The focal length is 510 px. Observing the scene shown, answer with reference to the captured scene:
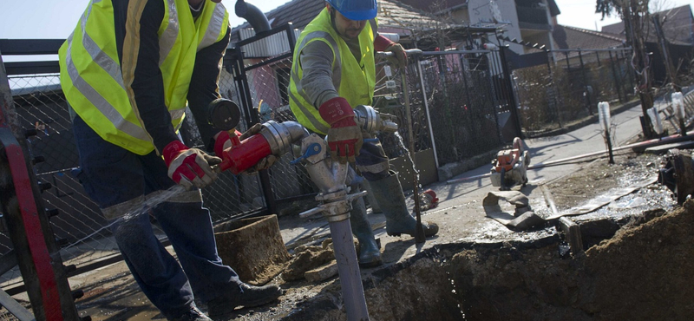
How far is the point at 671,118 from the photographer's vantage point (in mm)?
6781

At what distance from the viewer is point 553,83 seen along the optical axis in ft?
41.3

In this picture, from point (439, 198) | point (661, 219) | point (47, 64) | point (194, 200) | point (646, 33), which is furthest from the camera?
point (646, 33)

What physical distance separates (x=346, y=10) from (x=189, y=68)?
921 millimetres

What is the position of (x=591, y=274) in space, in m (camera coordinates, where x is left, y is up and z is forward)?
(-1.33, -0.62, 2.79)

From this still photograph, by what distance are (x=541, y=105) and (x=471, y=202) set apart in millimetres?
9104

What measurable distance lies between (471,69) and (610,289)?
6019mm

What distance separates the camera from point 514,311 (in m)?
2.85

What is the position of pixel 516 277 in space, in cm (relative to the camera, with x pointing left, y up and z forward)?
(-94, -65, 285)

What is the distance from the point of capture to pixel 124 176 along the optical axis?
211cm

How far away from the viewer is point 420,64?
277 inches

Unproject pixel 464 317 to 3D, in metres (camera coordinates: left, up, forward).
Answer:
(-0.66, -0.89, 2.88)

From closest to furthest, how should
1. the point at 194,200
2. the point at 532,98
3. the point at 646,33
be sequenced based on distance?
the point at 194,200 < the point at 646,33 < the point at 532,98

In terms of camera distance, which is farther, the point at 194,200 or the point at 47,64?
the point at 47,64

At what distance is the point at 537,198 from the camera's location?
403cm

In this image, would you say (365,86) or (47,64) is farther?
(47,64)

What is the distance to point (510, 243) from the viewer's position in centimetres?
289

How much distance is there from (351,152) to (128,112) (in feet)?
2.90

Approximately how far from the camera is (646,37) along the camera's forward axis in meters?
7.79

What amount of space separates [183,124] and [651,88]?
21.1ft

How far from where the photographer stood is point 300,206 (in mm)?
5707

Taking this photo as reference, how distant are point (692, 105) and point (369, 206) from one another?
19.2 feet

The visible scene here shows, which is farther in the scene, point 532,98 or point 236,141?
point 532,98
